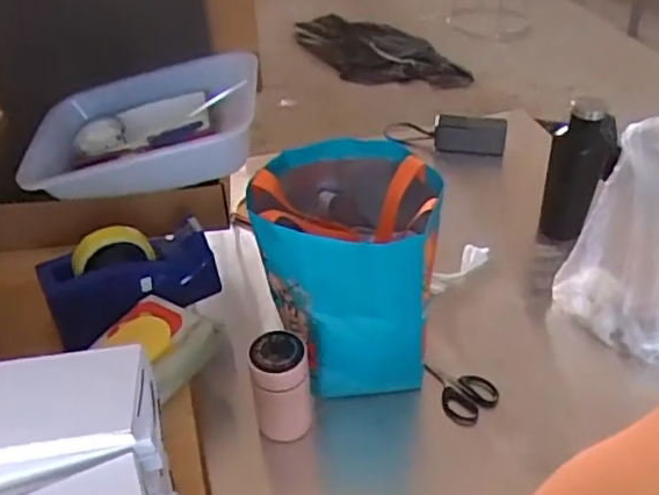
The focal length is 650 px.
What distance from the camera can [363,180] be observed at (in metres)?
0.83

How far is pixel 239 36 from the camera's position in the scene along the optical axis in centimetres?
104.2

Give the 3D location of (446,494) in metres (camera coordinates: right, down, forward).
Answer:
(0.156, 0.329, 0.859)

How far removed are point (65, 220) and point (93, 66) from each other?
0.56 metres

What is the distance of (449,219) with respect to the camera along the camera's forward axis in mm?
1227

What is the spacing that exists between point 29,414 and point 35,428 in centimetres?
1.7

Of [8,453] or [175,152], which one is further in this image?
[175,152]

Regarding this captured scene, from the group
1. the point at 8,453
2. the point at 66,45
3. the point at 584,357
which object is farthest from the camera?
the point at 66,45

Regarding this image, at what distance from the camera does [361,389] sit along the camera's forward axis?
0.79 metres

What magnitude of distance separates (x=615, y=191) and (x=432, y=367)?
326 mm

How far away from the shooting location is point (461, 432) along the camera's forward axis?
2.696 feet

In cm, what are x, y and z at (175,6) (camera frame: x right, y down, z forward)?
(-25.7, -40.3, 108.9)

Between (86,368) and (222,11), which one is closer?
(86,368)

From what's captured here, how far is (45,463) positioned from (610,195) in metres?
0.70

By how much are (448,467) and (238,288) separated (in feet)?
1.43

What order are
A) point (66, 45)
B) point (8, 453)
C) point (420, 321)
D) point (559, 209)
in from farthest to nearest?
point (66, 45) → point (559, 209) → point (420, 321) → point (8, 453)

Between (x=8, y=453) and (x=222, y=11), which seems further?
(x=222, y=11)

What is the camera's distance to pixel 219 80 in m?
1.13

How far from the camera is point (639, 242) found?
0.80 meters

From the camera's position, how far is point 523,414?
2.683 feet

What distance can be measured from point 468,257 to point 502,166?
1.008 feet

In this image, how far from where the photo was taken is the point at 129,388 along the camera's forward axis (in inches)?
21.00

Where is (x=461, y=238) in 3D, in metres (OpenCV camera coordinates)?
(0.256, -0.017, 1.253)
